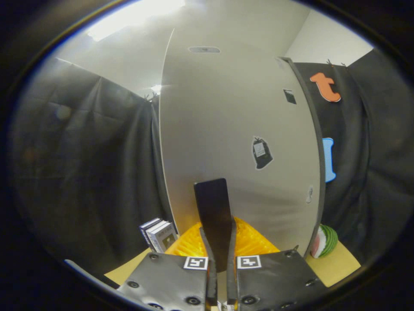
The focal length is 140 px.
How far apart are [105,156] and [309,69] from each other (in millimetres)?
1580

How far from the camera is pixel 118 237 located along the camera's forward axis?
616mm

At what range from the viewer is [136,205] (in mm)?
787

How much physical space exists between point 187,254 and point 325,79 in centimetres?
124.5

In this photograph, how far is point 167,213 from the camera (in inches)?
35.49

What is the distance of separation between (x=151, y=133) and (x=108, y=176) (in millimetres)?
494

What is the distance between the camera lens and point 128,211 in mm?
735

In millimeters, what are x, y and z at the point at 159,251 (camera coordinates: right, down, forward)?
(-255, 539, 520)

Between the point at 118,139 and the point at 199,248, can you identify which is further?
the point at 118,139

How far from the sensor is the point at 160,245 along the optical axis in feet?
1.710

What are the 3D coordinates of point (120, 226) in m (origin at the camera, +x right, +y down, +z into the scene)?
(-0.564, 0.495, 0.661)

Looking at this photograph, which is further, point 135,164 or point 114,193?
point 135,164

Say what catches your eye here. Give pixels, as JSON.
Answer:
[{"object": "tabletop", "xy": [334, 264]}, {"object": "shoe cabinet door", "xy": [224, 129]}]

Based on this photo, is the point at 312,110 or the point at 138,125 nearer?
the point at 312,110

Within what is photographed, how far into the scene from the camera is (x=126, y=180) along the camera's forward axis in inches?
31.15

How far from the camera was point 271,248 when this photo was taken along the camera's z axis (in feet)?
0.240

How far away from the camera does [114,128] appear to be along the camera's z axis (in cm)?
78.3

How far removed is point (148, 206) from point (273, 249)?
3.098 ft
